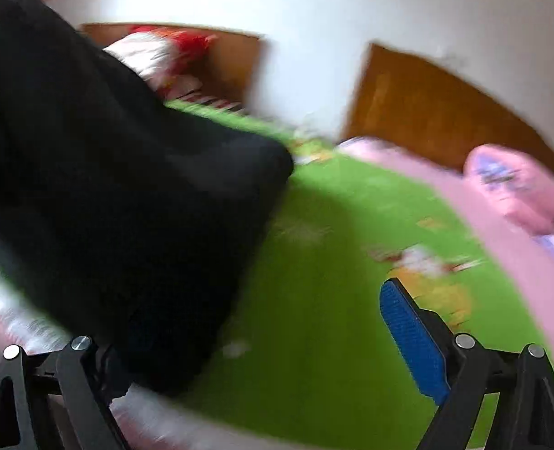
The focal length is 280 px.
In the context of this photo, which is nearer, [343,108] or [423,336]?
[423,336]

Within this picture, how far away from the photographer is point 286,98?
153.3 centimetres

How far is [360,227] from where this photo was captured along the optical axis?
0.292 m

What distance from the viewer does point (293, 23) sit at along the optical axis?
1305mm

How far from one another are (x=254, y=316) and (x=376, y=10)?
173.2cm

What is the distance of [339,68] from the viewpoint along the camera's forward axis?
1.405m

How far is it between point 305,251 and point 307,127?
134.6cm

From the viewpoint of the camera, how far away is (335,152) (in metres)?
0.544

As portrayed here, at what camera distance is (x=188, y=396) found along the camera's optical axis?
0.105 m

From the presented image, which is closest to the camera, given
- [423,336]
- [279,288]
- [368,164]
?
[423,336]

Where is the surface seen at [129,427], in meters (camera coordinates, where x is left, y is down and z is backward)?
(0.060, 0.084, -0.082)

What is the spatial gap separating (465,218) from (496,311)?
669mm

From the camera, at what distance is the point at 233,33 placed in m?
1.344

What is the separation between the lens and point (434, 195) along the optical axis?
511 mm

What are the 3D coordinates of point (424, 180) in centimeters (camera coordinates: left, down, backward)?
(-58.8, -17.1, -100.5)

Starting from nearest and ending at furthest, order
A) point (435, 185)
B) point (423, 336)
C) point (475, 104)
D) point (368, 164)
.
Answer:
point (423, 336) < point (368, 164) < point (435, 185) < point (475, 104)

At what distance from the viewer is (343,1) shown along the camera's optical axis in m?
1.192

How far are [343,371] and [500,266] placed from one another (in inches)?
13.23

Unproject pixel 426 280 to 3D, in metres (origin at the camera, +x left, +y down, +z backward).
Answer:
(-0.141, 0.055, -0.237)

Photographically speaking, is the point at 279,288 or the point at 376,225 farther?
the point at 376,225

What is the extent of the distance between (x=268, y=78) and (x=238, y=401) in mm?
1663

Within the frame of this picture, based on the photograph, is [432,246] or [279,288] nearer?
[279,288]

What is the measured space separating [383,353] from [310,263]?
9.0cm
